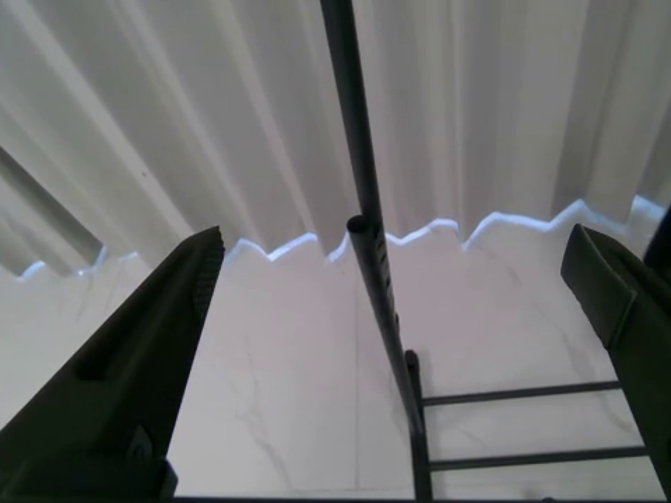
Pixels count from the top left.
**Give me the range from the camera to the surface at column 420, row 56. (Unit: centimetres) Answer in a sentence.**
Measured from the camera, the surface at column 420, row 56 is 94.0 cm away.

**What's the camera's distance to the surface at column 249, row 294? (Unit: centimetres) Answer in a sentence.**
The surface at column 249, row 294 is at a depth of 133.0 cm.

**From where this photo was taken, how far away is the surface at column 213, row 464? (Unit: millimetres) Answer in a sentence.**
The distance from the camera to the surface at column 213, row 464 is 1062 mm.

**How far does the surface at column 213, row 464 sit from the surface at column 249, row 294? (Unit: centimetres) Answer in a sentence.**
Measured in 3D, the distance from the surface at column 249, row 294 to the surface at column 213, row 464 is 46.0 cm.

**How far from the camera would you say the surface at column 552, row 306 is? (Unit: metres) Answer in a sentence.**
The camera sees the surface at column 552, row 306 at a depth of 1.116 m.

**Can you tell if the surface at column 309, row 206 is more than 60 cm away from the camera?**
Yes

